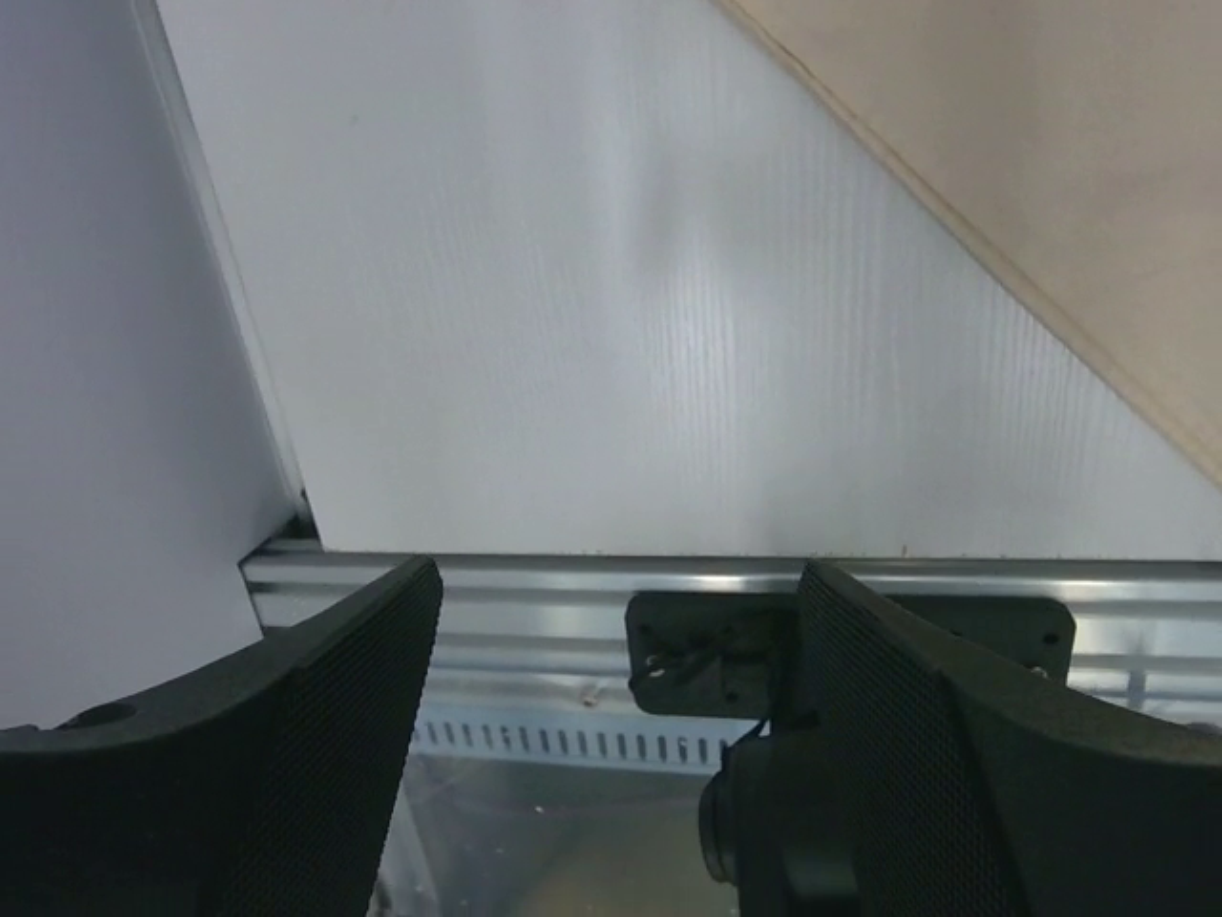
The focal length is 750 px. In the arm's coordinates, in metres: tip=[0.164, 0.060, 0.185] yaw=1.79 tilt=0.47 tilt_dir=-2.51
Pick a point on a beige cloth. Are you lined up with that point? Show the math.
Beige cloth: at (1054, 125)
Spot straight below the gripper: (706, 338)
Gap right in the image ≈ 0.112 m
Gap up in the image ≈ 0.082 m
Image right, in the arm's axes = (cos(yaw), sin(yaw)) = (cos(1.79), sin(1.79)) = (-0.217, 0.976)
Image up, in the arm's axes = (-sin(yaw), cos(yaw)) = (-0.976, -0.217)
Move = gap right · image right + gap up · image up = 0.112 · (-0.217, 0.976) + 0.082 · (-0.976, -0.217) = (-0.104, 0.092) m
Target = tip + move = (0.164, 0.060) + (-0.104, 0.092) = (0.060, 0.152) m
Distance to move = √((-0.104)² + 0.092²) = 0.139 m
Lined up (within 0.02 m)? 0.139 ≥ 0.02, so no
